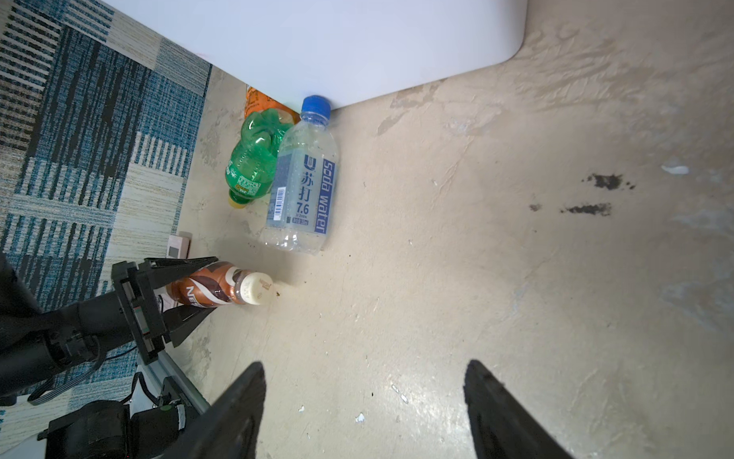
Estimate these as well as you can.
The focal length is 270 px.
depth of pixel (269, 435) - 12.3 inches
pixel (382, 262) depth - 10.0 inches
dist pixel (230, 414) to pixel (308, 374) - 9.4 inches
pixel (206, 8) camera range - 7.8 inches
spatial distance pixel (382, 262) to pixel (627, 247) - 6.6 inches
Euclidean pixel (206, 8)–pixel (269, 435) - 15.5 inches
